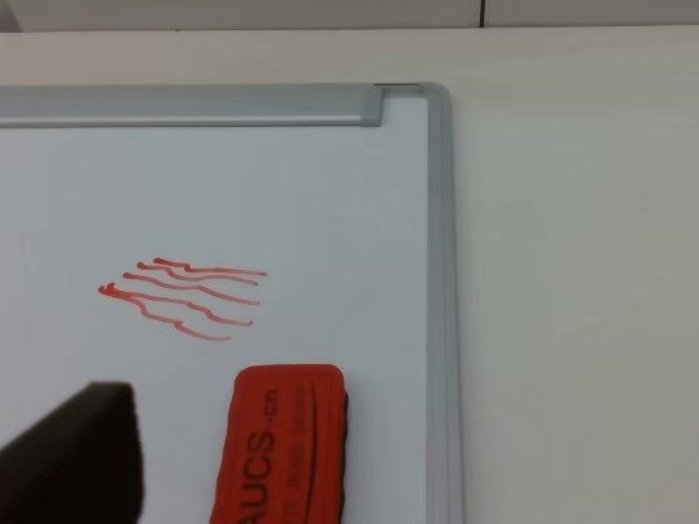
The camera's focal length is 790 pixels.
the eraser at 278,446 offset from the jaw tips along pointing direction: 0.20m
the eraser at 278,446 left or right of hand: left
